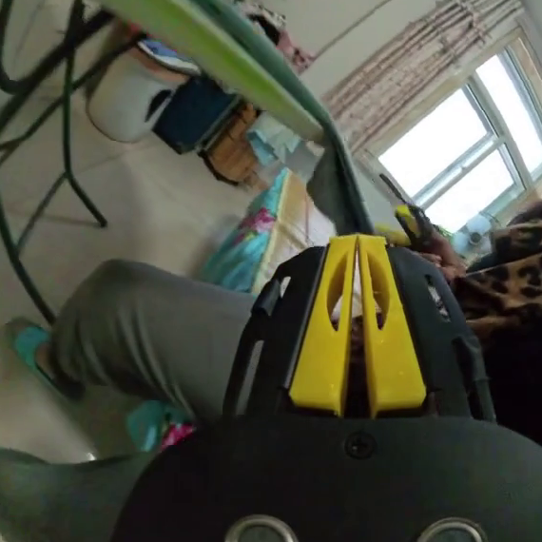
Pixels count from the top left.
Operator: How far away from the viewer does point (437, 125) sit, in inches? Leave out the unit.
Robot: 84.1
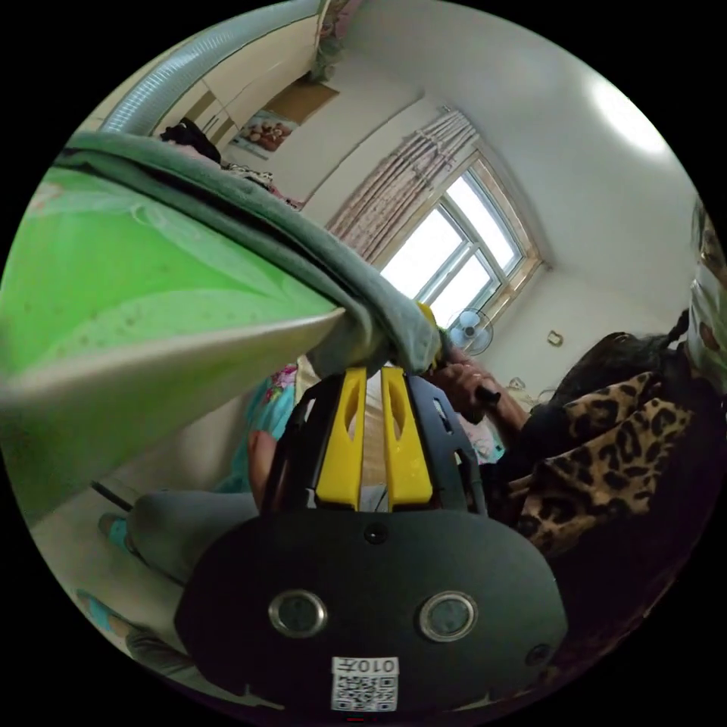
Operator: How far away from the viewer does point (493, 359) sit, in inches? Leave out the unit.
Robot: 105.5
